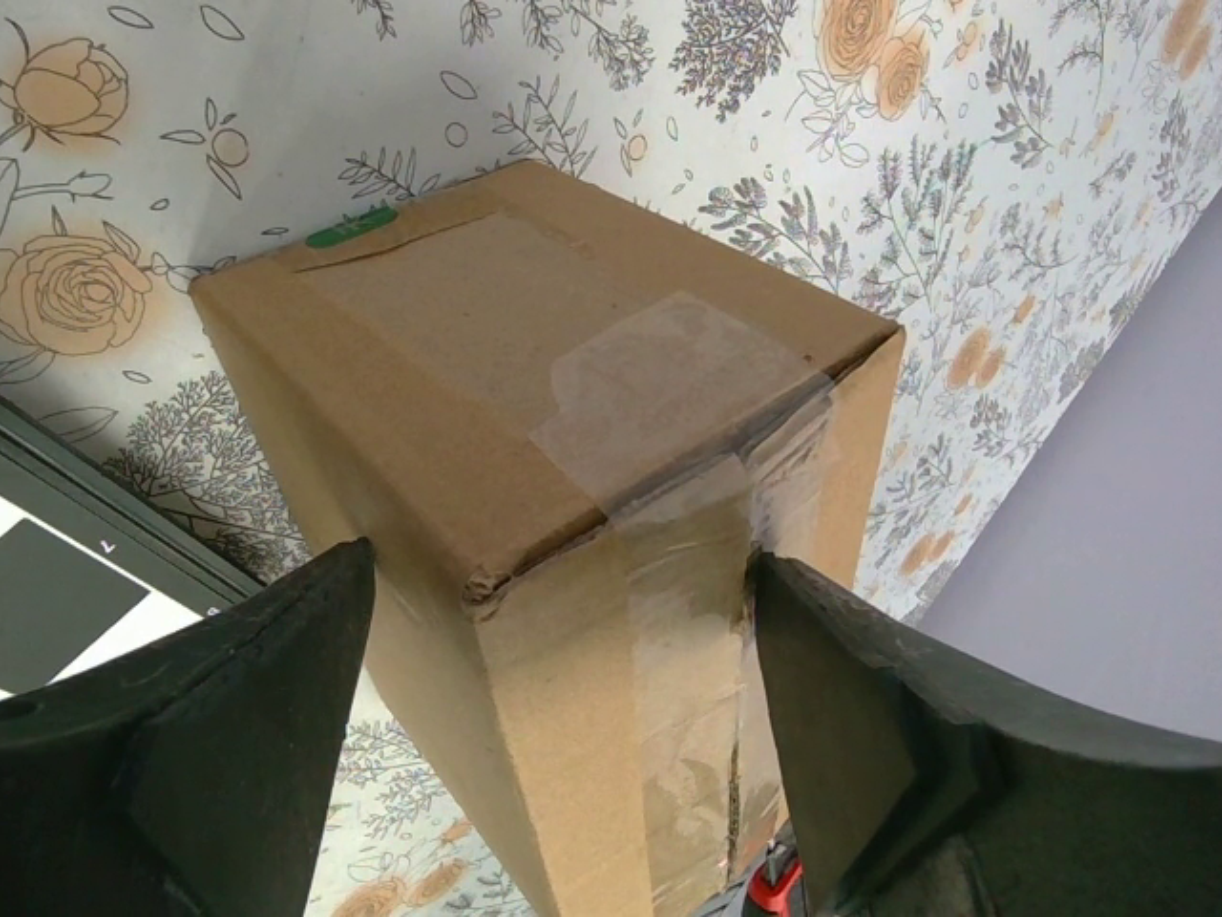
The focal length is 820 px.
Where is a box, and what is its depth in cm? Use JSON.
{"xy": [562, 400], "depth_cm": 12.6}
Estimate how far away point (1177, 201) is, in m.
0.57
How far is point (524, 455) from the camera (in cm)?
11.7
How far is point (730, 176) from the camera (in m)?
0.27
